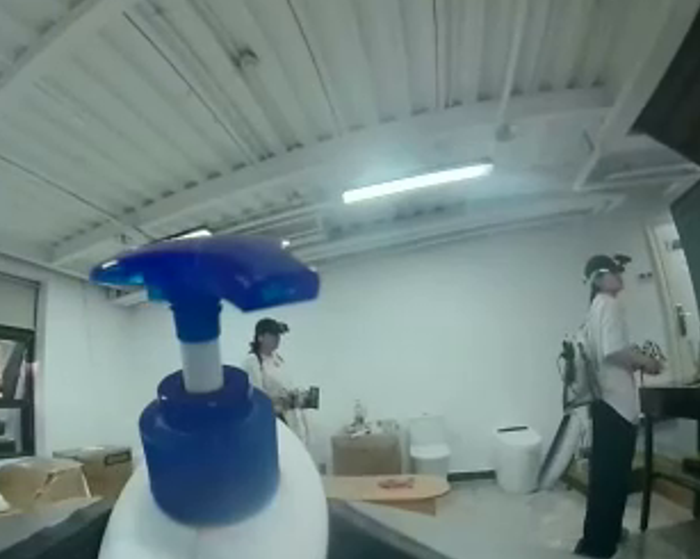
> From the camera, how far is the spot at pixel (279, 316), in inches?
About 160.0 inches
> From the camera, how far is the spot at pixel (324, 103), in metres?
About 2.301 metres
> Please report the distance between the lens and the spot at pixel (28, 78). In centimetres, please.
About 114.2 centimetres
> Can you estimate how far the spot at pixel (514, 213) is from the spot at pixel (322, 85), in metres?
About 2.279 metres
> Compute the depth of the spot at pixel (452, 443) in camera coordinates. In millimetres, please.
About 3423 millimetres
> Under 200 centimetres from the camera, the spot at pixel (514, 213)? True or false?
False
